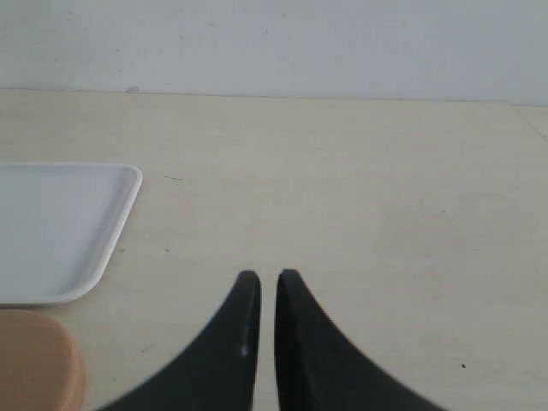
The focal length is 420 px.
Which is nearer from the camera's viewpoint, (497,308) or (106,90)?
(497,308)

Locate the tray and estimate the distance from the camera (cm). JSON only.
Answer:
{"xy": [60, 226], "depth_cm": 40.4}

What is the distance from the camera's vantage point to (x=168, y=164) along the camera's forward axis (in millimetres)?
500

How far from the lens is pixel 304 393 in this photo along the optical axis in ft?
0.21

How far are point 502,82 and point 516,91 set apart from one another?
28 mm

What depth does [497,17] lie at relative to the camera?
0.58 meters

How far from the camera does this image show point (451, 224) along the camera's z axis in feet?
1.36

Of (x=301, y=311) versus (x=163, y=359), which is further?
(x=163, y=359)

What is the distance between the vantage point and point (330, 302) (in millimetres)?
333

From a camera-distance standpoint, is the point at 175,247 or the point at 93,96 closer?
the point at 175,247

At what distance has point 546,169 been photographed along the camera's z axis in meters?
0.50

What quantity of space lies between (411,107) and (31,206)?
517mm

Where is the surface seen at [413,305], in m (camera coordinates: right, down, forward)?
(0.110, 0.092, 0.333)

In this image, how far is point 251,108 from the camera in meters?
0.63

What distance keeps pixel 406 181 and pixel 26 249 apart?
15.20 inches

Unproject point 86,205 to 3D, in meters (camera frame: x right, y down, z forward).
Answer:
(-0.189, 0.019, 0.430)

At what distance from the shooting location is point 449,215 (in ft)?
1.40

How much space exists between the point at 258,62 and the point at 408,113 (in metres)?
0.23
